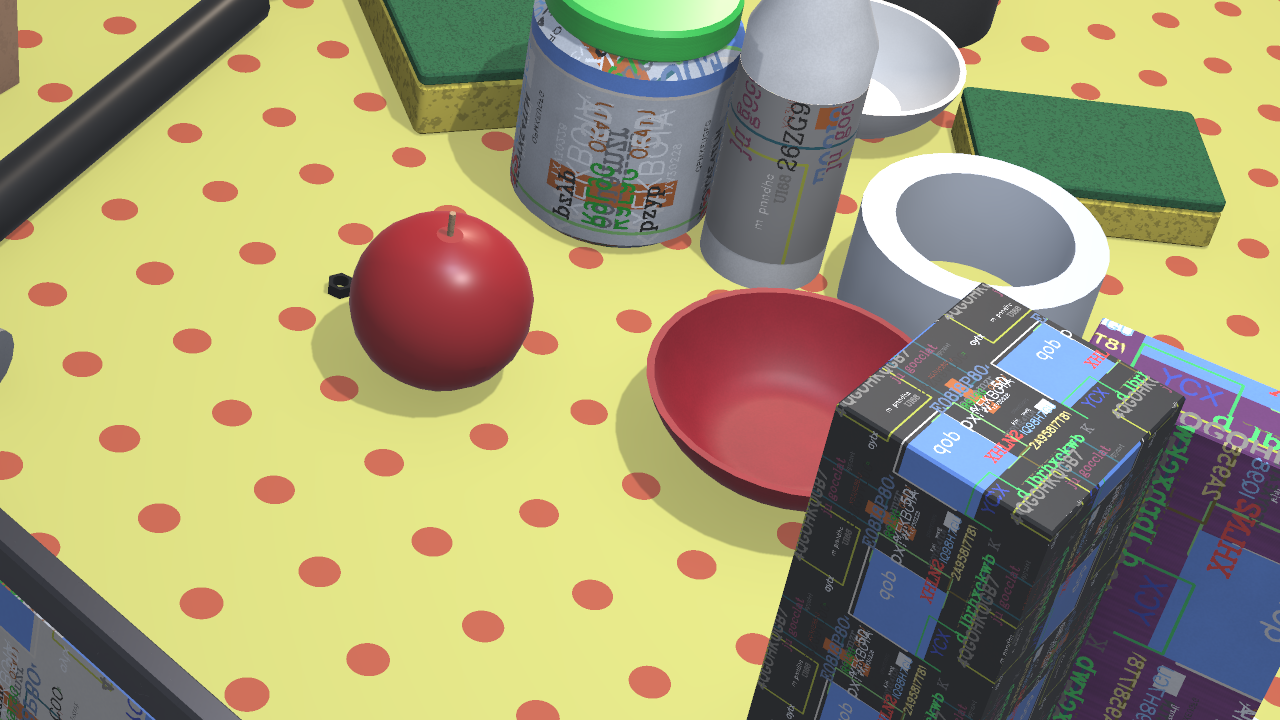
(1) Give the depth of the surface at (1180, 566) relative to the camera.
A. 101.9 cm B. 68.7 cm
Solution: B
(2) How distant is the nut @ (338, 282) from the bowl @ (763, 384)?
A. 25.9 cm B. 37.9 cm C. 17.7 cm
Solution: C
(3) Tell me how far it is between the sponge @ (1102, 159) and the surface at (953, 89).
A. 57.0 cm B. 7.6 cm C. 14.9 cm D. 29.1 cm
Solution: B
